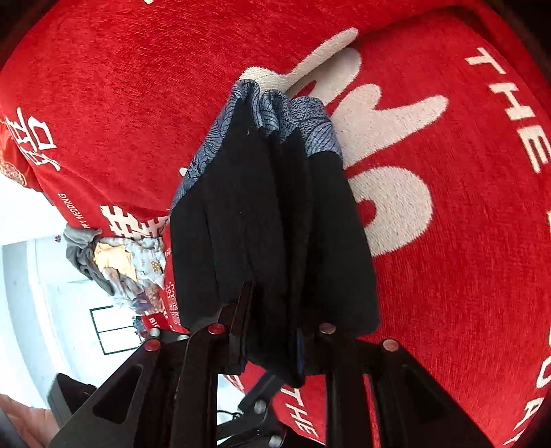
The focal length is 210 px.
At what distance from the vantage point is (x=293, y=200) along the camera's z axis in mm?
111

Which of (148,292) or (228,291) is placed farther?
(148,292)

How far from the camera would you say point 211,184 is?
0.182m

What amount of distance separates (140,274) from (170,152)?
2.723 feet

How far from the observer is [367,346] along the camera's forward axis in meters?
0.074

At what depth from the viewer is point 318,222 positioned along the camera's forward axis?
116 millimetres

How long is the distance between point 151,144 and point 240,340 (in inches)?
12.06

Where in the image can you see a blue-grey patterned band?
[296,114]

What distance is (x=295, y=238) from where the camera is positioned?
0.106m

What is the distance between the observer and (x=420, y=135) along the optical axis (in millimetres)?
100

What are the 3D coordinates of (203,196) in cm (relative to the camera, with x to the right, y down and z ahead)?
(-6.8, -3.8, 20.3)

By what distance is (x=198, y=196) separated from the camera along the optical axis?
21.3 centimetres

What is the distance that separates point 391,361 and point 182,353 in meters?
0.080

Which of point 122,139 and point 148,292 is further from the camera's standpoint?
point 148,292

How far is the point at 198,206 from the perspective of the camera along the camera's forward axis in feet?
0.708

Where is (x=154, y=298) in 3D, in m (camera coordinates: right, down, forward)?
(-0.703, 0.384, 1.103)

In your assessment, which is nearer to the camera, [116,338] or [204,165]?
[204,165]

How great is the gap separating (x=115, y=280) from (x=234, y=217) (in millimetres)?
1088
